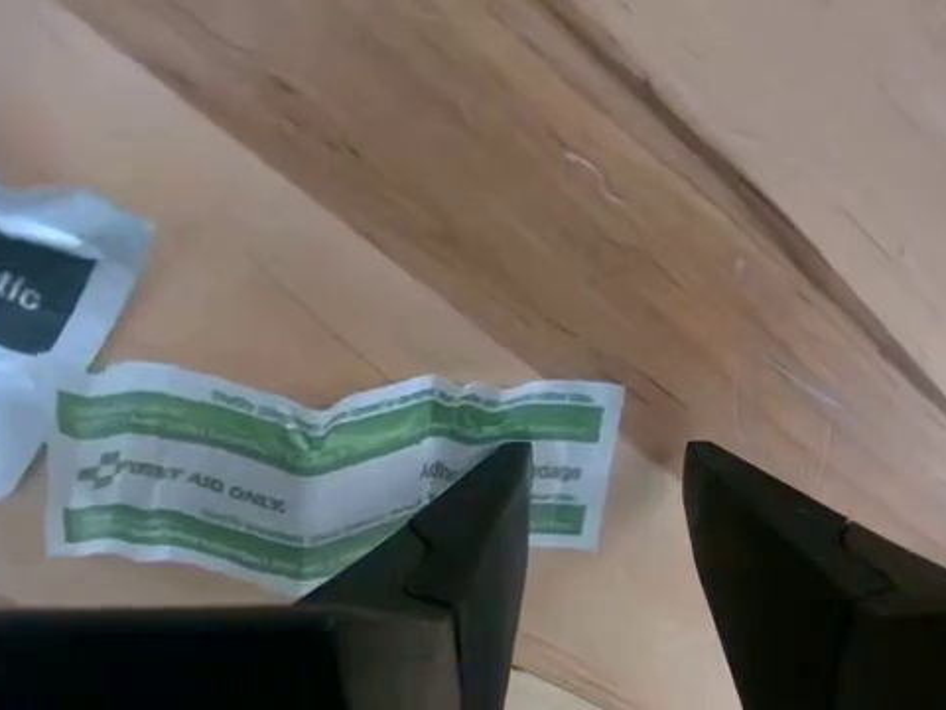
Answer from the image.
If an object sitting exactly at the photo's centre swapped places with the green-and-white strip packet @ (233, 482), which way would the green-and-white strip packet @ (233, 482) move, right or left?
right
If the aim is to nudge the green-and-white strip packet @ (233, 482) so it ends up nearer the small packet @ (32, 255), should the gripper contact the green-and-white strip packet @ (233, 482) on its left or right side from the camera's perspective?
right
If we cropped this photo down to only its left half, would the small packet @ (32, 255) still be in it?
yes
